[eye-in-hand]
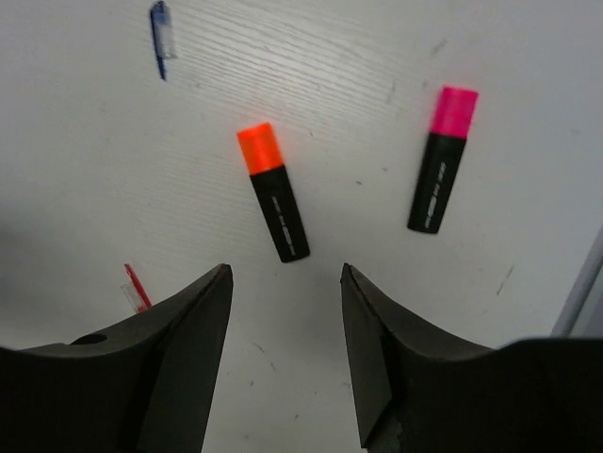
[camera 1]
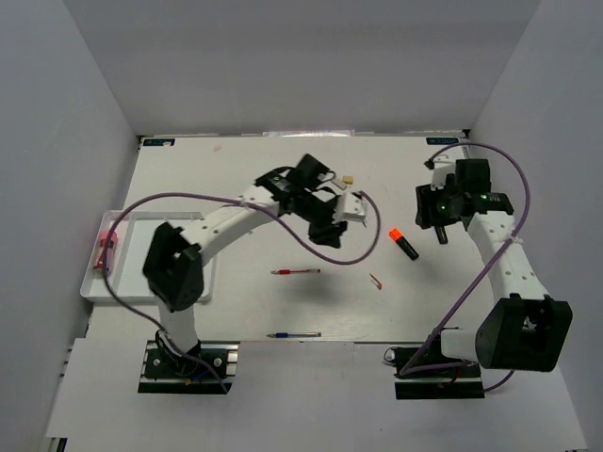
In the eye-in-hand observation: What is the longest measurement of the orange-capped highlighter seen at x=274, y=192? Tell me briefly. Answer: 4.1 inches end to end.
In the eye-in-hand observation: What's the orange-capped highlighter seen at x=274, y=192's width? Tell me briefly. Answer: roughly 1.1 inches
